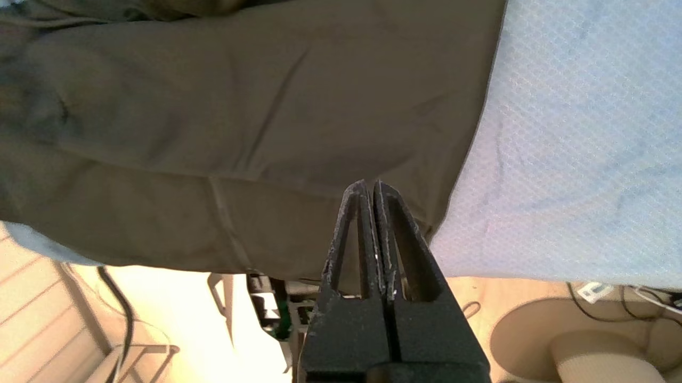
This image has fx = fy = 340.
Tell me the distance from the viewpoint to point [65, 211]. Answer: In camera coordinates, point [65, 211] has a depth of 45.9 cm.
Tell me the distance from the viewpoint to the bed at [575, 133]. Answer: In camera coordinates, the bed at [575, 133] has a depth of 33.1 cm.
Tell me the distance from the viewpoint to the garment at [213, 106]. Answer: In camera coordinates, the garment at [213, 106] has a depth of 37.4 cm.
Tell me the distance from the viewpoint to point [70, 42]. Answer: In camera coordinates, point [70, 42] has a depth of 35.3 cm.
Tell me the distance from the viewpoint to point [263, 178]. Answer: In camera coordinates, point [263, 178] has a depth of 39.1 cm.
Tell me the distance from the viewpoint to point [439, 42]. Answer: In camera coordinates, point [439, 42] has a depth of 29.4 cm.
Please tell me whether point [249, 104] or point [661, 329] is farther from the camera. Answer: Measured from the camera, the farther of point [249, 104] and point [661, 329] is point [661, 329].
